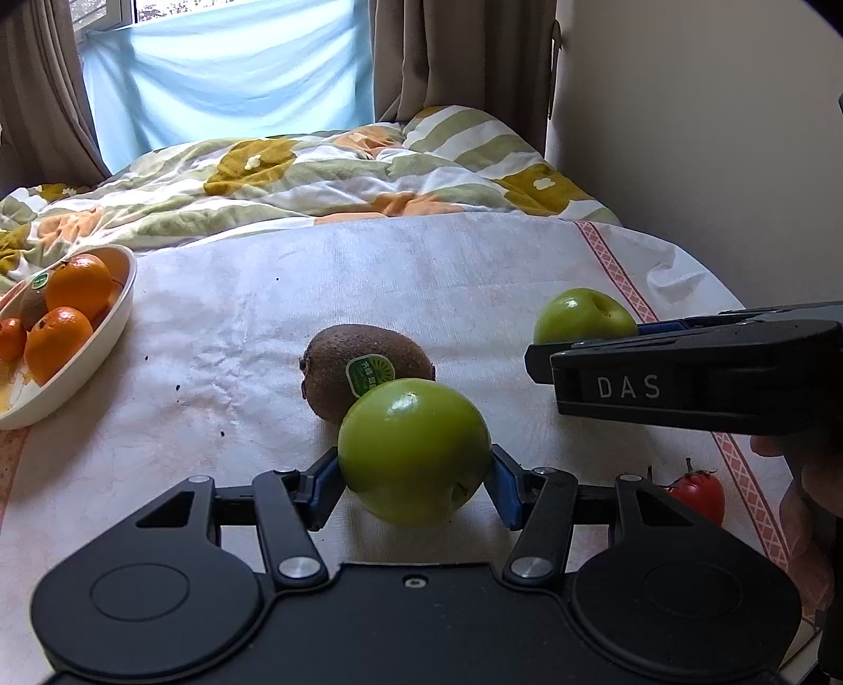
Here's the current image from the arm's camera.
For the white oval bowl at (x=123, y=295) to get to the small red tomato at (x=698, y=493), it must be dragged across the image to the right.
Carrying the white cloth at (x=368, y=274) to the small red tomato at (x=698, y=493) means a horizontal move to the right in the frame.
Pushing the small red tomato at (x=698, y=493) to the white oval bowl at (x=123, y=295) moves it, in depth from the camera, farther
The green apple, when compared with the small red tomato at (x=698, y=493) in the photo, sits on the left.
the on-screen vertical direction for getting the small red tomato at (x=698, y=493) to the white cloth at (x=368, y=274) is up
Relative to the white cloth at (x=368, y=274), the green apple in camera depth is closer.
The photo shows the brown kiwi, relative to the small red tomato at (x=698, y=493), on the left.
